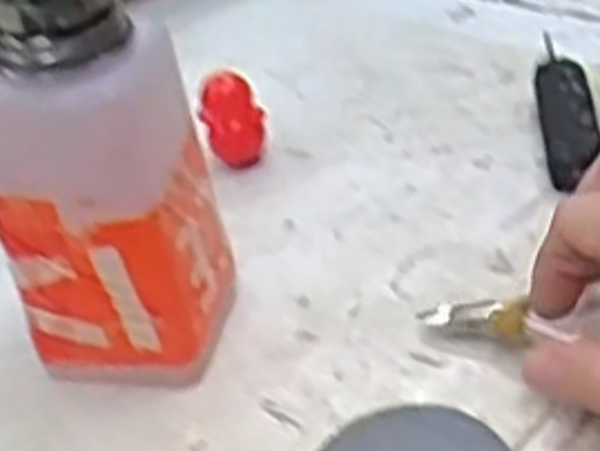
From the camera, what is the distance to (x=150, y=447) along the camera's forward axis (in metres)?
0.393

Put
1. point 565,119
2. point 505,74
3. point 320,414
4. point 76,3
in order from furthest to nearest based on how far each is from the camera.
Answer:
1. point 505,74
2. point 565,119
3. point 320,414
4. point 76,3

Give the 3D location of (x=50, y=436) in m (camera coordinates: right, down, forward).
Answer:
(-0.075, 0.064, 0.403)

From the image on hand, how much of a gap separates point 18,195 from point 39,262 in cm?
2.3

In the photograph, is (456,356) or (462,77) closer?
(456,356)

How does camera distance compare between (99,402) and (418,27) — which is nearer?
(99,402)

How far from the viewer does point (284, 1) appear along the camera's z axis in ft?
1.982

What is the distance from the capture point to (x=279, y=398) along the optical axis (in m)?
0.401

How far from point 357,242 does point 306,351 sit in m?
0.055

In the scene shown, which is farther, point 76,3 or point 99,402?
point 99,402

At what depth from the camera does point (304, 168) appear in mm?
499

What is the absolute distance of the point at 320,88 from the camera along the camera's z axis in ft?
1.777

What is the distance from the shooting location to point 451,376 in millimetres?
397

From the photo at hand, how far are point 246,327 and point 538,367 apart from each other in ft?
0.336

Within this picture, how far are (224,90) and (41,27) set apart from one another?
0.143 meters

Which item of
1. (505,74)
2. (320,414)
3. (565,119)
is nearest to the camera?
(320,414)

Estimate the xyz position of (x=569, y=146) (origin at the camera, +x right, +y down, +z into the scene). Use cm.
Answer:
(9.7, -2.8, 45.9)

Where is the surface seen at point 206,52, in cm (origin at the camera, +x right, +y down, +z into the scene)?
(-4.0, -7.4, 56.2)

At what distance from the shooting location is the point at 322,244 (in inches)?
18.02

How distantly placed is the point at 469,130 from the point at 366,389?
0.143 m

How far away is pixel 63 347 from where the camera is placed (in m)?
0.412

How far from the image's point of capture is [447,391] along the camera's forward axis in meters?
0.391
